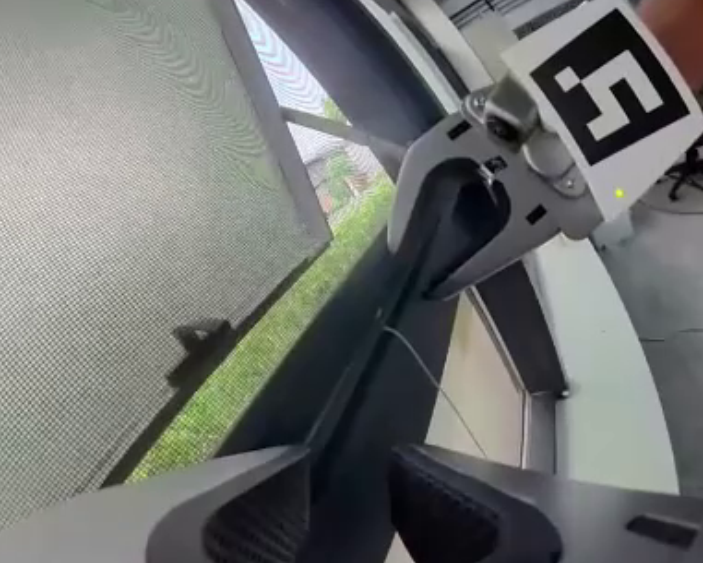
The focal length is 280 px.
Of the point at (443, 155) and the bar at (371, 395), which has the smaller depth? the bar at (371, 395)
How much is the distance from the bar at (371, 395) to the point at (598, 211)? 6 in
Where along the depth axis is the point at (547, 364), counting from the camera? 25 in
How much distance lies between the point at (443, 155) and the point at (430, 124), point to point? 14 in
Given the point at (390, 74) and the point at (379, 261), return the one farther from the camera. the point at (390, 74)
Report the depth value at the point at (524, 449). 22 in
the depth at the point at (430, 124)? 18 in
